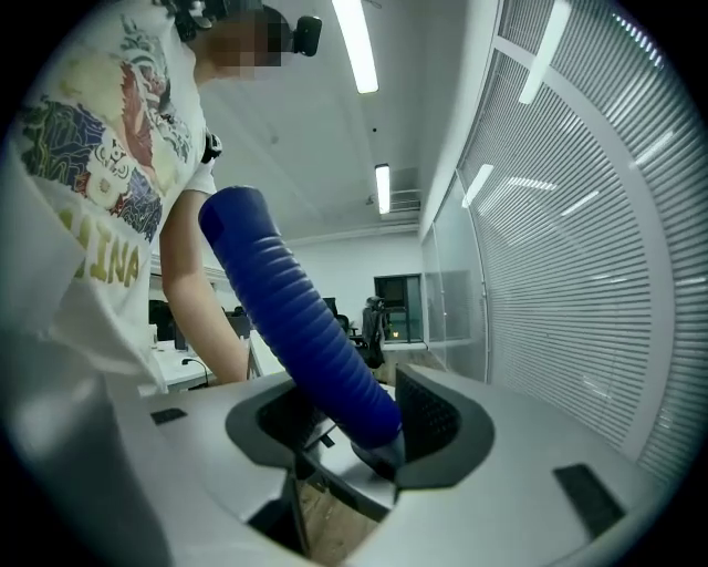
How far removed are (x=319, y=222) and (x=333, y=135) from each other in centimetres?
273.5

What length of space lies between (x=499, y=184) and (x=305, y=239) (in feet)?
15.482

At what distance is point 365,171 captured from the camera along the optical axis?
306.5 centimetres

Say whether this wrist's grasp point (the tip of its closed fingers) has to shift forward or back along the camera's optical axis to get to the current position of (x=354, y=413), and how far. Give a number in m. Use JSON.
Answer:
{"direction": "back", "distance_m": 0.035}

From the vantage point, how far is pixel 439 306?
2.899 m

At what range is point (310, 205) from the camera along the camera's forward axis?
388.5cm

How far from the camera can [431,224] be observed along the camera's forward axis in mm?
2872

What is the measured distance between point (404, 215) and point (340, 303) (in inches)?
113.97

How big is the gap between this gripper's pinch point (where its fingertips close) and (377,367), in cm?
224.9

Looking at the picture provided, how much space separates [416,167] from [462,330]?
3.290 metres

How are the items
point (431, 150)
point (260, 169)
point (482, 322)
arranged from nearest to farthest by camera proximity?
point (482, 322) → point (431, 150) → point (260, 169)

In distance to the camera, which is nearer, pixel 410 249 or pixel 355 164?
pixel 355 164

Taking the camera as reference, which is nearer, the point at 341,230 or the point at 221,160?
the point at 221,160

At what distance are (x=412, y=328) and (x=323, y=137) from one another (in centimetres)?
478.6

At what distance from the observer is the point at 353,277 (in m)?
4.615

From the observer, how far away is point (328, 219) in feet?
15.532

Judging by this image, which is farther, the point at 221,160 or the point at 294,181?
the point at 294,181

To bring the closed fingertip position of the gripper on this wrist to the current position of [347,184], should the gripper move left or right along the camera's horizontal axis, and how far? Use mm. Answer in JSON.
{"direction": "left", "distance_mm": 216}

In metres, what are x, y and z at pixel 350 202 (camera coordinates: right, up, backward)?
(-0.196, 2.110, -3.997)

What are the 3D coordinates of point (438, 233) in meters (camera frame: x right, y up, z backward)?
(1.365, 0.879, -2.607)

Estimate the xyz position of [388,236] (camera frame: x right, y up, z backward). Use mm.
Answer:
(861, 1352, -4507)

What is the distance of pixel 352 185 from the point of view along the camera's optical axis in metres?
3.478

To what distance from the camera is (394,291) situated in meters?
4.601

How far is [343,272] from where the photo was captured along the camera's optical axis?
183.95 inches

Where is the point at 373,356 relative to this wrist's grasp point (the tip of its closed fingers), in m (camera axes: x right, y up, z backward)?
(0.207, -0.864, -1.958)

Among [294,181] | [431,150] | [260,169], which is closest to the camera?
[431,150]

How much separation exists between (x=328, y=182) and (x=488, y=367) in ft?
13.463
